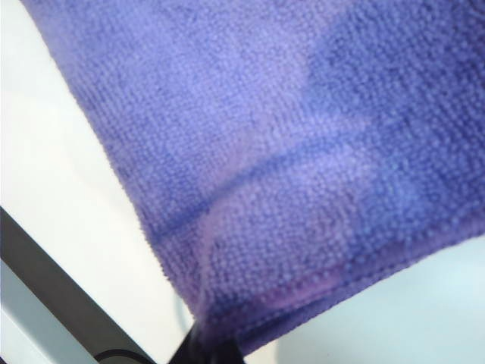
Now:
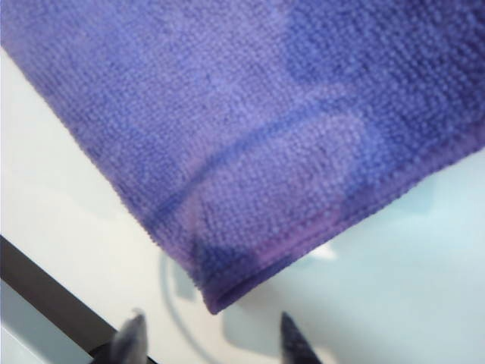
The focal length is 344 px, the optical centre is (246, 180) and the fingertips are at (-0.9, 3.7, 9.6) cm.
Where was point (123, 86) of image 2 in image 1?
[167, 111]
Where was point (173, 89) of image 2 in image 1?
[216, 121]
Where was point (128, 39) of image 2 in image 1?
[180, 68]
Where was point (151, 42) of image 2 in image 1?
[202, 75]
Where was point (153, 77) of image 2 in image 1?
[198, 108]
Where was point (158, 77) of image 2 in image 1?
[203, 109]
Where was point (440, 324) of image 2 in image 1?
out of view
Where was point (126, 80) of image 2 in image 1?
[171, 106]
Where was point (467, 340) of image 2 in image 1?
out of view
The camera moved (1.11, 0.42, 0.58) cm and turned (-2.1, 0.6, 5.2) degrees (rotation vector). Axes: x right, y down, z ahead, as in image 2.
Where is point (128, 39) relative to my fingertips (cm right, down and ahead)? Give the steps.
Same point in image 1: (180, 68)
Lens distortion: small
Corrected for the turn = (180, 68) rotated by (2.1, -0.6, -5.2) degrees = (165, 60)
Disparity in x = 165 - 128 = 37 px
Pixels from centre = 165 - 246 = -81 px
Depth = (focal length × move right - pixels from centre × move ahead) / disparity = (344 × 1.11 - (-81) × 0.58) / 37 = (381.84 - (-46.98)) / 37 = 428.82 / 37 = 11.6 cm
Right of the camera = (x - centre x) × depth / focal length = (128 - 246) × 11.6 / 344 = -4.0 cm
Down from the camera = (y - centre y) × depth / focal length = (39 - 180) × 11.6 / 344 = -4.8 cm
Offset = (right, down, depth) - fingertips = (-4.0, -4.8, 11.6) - (-0.9, 3.7, 9.6) = (-3.1, -8.5, 2.0) cm
Between the fingers? no
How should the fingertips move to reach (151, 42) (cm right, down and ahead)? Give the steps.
Same point in image 1: (202, 75)
Lens distortion: small
Corrected for the turn = (202, 75) rotated by (2.1, -0.6, -5.2) degrees = (188, 66)
Disparity in x = 188 - 151 = 37 px
Pixels from centre = 188 - 246 = -58 px
Depth = (focal length × move right - pixels from centre × move ahead) / disparity = (344 × 1.11 - (-58) × 0.58) / 37 = (381.84 - (-33.64)) / 37 = 415.48 / 37 = 11.2 cm
Right of the camera = (x - centre x) × depth / focal length = (151 - 246) × 11.2 / 344 = -3.1 cm
Down from the camera = (y - centre y) × depth / focal length = (42 - 180) × 11.2 / 344 = -4.5 cm
Offset = (right, down, depth) - fingertips = (-3.1, -4.5, 11.2) - (-0.9, 3.7, 9.6) = (-2.2, -8.2, 1.6) cm
Between the fingers? no
